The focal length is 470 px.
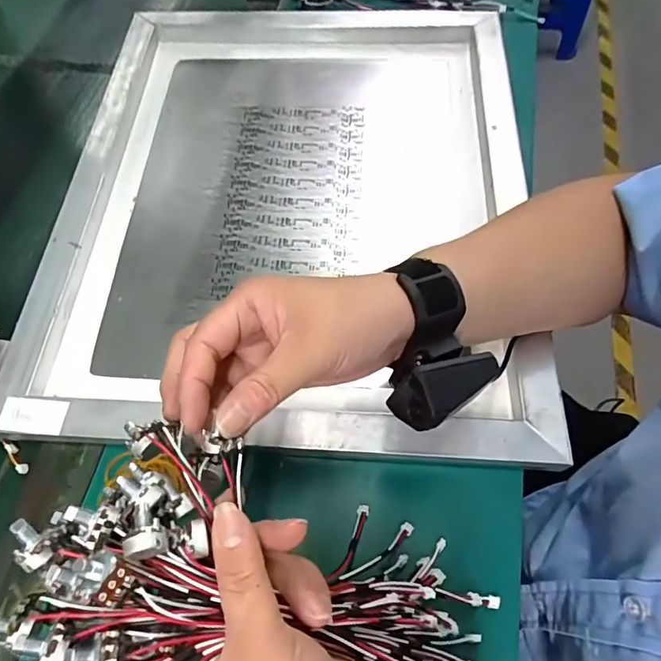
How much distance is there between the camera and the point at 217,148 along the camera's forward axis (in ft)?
1.630

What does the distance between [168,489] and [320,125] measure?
16.67 inches

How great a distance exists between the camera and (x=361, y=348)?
9.30 inches

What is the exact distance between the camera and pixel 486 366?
28.2 cm

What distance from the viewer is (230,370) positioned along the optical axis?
0.260 meters

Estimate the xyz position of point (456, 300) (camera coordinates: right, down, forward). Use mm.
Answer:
(69, -15, 264)

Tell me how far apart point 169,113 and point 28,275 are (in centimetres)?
22.8

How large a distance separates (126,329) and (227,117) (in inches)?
10.49

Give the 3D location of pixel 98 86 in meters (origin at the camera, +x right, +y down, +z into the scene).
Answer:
(-0.277, -0.285, 0.581)

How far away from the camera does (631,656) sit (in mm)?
209

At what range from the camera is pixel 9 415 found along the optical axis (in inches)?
12.98

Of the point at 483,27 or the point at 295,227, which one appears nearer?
the point at 295,227

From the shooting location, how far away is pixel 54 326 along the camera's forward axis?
37.6 cm

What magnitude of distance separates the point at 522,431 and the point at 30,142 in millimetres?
761

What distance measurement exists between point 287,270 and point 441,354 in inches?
7.75

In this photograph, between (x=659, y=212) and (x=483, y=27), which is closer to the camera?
(x=659, y=212)

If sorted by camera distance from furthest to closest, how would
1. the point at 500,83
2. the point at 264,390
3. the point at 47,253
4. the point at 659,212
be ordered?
the point at 500,83 > the point at 47,253 > the point at 659,212 > the point at 264,390

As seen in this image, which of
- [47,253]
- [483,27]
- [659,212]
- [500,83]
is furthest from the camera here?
[483,27]

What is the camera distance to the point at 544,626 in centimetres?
30.0

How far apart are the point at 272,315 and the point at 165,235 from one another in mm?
255

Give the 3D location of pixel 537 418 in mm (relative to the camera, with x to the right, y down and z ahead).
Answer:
(144, 64, 330)

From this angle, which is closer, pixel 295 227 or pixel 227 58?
pixel 295 227

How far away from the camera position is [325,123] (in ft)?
1.689
